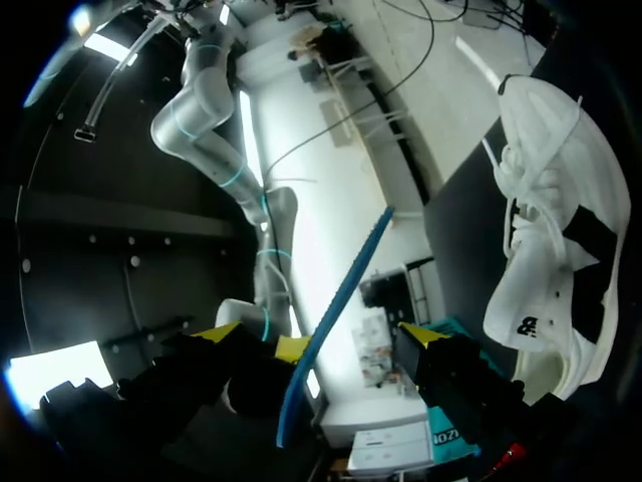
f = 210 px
Looking at this photo, would you say pixel x=324, y=392 is nearer to the camera than pixel x=246, y=312? Answer yes or no. no
Say which is more distant from the camera: pixel x=458, y=130 or pixel x=243, y=108. pixel x=243, y=108
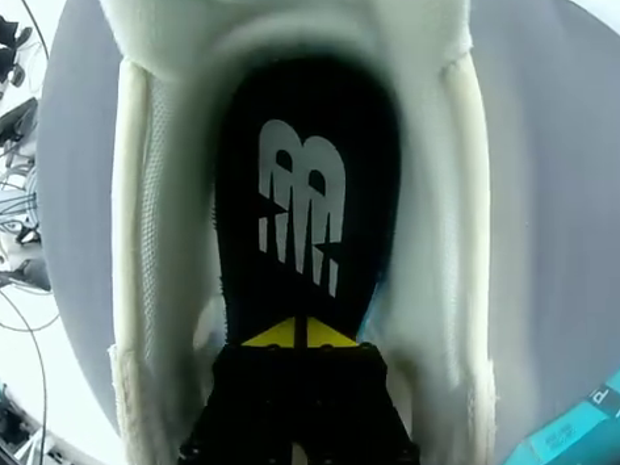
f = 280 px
Looking at this photo, would you say pixel x=491, y=76 is nearer to the camera than pixel x=519, y=298? Answer yes or no. yes
Say which is more distant from the camera: pixel x=531, y=104 or pixel x=99, y=296. pixel x=99, y=296
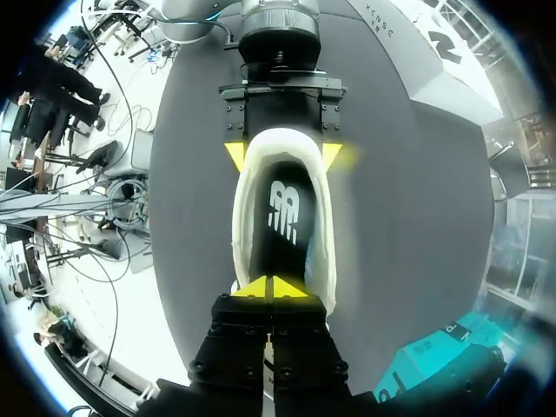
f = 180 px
Looking at this photo, would you say the black insole at pixel x=282, y=218 is nearer to the camera than pixel x=149, y=210? Answer yes or no. yes
Say which is more distant from the camera: pixel x=136, y=191 or pixel x=343, y=66. pixel x=136, y=191
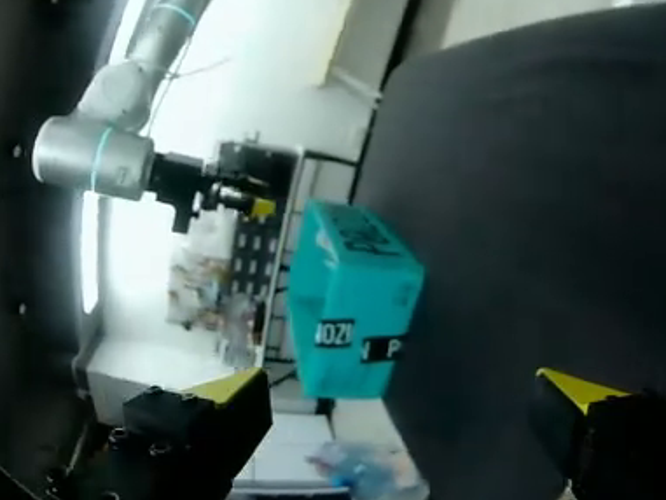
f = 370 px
Looking at this photo, would you say pixel x=612, y=63 is nearer to the camera than the shoebox at pixel x=348, y=308? Answer yes or no. yes
Say which is more distant from the camera: pixel x=352, y=492 or pixel x=172, y=359. pixel x=172, y=359
